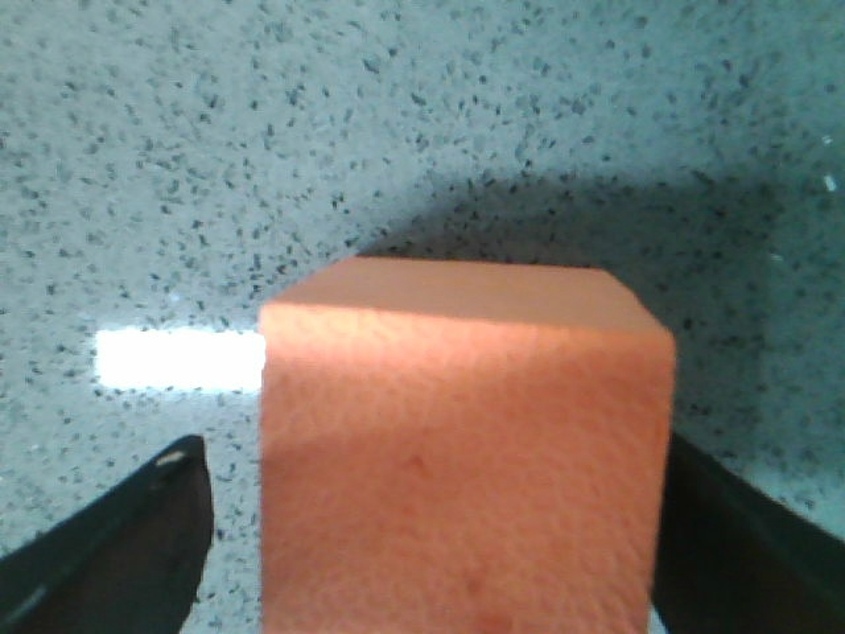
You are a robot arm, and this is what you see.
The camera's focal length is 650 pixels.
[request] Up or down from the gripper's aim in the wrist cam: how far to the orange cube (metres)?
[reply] up by 0.021 m
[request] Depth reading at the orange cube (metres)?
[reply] approximately 0.096 m
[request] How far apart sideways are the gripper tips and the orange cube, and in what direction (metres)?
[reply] right by 0.004 m
